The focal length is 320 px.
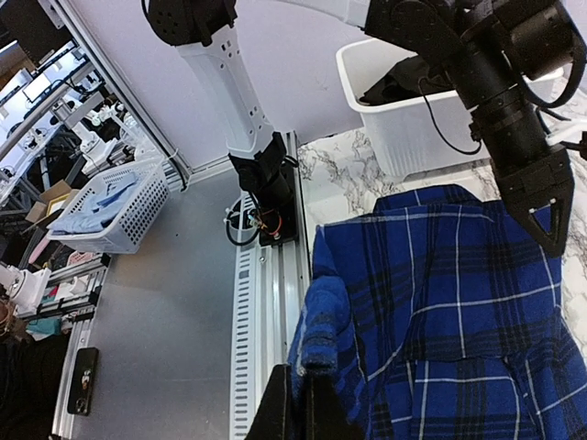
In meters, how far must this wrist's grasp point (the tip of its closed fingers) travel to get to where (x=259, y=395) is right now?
0.336

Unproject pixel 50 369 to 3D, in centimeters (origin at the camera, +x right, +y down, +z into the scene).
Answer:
(-59.0, 38.3, 57.5)

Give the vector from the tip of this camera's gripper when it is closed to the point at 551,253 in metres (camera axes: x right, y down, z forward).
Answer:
(0.241, -0.019, 0.122)

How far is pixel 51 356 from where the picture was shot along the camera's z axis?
595 mm

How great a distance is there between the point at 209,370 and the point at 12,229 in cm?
310.5

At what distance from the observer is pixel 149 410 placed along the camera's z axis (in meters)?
0.406

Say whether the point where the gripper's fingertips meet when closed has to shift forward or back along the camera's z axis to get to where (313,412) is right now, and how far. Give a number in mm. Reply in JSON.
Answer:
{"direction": "back", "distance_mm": 29}

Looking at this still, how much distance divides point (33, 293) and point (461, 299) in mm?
991

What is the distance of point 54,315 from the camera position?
0.659m

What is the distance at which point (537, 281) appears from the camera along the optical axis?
0.291m

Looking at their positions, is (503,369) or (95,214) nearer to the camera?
(503,369)

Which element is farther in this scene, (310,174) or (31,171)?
(31,171)

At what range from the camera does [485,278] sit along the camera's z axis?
13.02 inches

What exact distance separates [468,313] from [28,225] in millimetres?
3366

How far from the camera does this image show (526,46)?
0.154m

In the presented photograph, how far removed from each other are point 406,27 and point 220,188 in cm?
56.0

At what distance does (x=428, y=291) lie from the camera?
0.355m

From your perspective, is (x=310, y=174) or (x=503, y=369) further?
(x=310, y=174)

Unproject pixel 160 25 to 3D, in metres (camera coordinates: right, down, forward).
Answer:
(-0.141, -0.215, 0.289)

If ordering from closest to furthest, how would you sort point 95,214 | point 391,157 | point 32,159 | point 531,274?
point 531,274, point 391,157, point 95,214, point 32,159

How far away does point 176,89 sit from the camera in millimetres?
621

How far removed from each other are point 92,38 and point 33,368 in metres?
0.839

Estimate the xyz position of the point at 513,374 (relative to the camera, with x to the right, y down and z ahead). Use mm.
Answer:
(249, 172, 254)

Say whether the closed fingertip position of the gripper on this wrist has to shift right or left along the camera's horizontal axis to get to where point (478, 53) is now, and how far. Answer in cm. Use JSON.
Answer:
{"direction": "right", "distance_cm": 14.6}

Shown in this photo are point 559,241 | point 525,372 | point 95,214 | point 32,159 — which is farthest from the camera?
point 32,159

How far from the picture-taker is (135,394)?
1.415 ft

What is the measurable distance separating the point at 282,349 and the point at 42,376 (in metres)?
0.685
